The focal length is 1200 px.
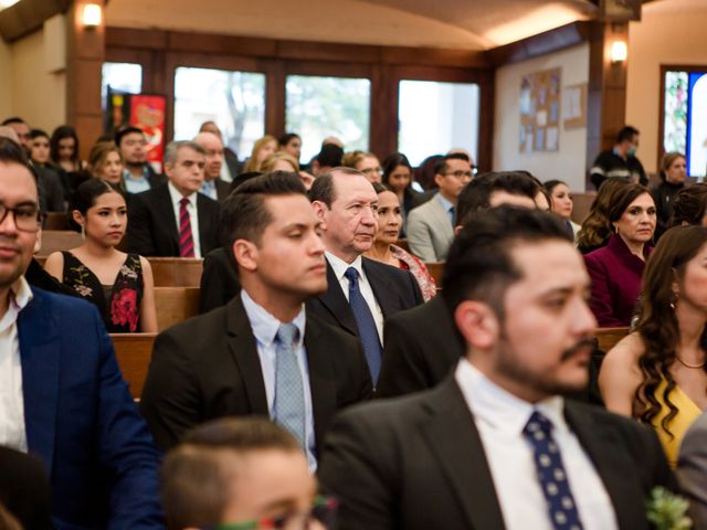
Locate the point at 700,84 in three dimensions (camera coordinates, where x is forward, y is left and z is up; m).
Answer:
(13.70, -3.96, 2.06)

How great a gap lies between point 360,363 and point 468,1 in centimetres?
1132

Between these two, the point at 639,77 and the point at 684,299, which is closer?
the point at 684,299

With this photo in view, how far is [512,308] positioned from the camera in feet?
6.24

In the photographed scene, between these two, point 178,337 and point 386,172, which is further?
point 386,172

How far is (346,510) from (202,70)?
12894 millimetres

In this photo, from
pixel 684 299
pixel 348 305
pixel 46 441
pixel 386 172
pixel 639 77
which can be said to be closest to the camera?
pixel 46 441

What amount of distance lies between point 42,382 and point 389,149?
41.9 ft

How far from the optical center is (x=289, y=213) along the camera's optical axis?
9.99ft

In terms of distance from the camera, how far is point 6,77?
1520cm

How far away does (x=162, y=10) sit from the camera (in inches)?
554

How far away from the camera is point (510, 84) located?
49.2 feet

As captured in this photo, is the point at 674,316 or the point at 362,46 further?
the point at 362,46

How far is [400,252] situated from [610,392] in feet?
6.88

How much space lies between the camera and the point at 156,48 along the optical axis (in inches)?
552

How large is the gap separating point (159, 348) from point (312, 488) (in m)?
1.32

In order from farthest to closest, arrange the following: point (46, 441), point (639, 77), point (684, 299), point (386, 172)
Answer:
point (639, 77) → point (386, 172) → point (684, 299) → point (46, 441)

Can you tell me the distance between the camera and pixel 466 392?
196 centimetres

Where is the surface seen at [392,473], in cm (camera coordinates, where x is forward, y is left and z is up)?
(186, -6, -32)

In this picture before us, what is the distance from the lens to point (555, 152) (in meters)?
13.8

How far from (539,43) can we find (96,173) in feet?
22.6

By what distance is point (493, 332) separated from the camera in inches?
75.7

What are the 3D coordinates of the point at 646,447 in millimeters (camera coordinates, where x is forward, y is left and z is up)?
(2002, -488, -304)
